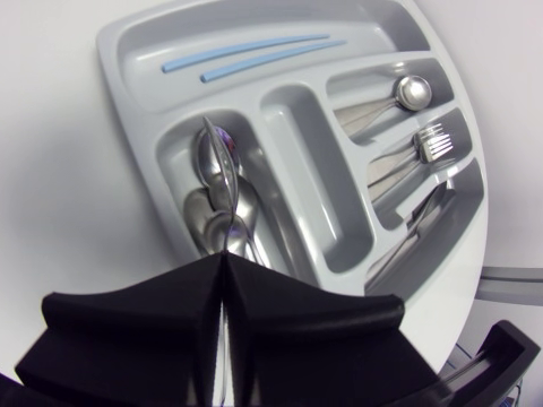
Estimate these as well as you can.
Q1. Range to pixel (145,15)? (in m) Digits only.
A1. 0.122

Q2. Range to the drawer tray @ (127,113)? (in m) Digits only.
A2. 0.121

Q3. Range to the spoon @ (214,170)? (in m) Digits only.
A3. 0.159

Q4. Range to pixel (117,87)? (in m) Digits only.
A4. 0.119

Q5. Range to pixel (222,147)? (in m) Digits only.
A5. 0.156

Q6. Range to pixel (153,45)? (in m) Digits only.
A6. 0.149

